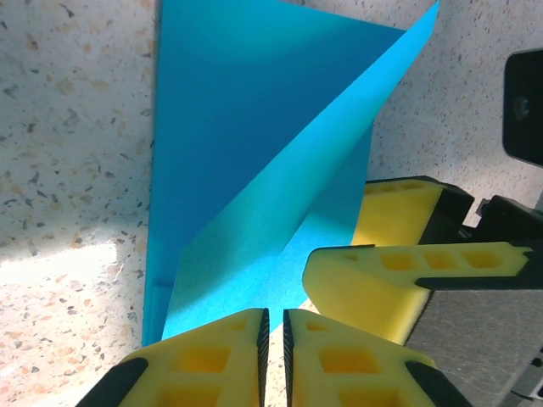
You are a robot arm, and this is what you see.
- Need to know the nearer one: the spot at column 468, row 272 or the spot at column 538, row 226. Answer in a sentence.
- Between the spot at column 538, row 226 and the spot at column 468, row 272, the nearer to the camera turns out to be the spot at column 468, row 272.
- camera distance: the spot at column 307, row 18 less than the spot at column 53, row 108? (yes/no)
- no
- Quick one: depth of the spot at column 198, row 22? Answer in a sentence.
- The distance between the lens and the spot at column 198, row 22 is 10.4 cm.
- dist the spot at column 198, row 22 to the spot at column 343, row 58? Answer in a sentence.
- The real-world distance between the spot at column 198, row 22 and the spot at column 343, row 58 is approximately 6.0 cm.
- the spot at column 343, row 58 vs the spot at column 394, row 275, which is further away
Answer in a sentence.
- Of the spot at column 343, row 58 and the spot at column 394, row 275, the more remote from the camera is the spot at column 343, row 58.
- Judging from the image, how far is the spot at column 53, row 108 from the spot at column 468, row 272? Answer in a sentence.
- The segment joining the spot at column 53, row 108 and the spot at column 468, row 272 has a length of 12.3 cm.
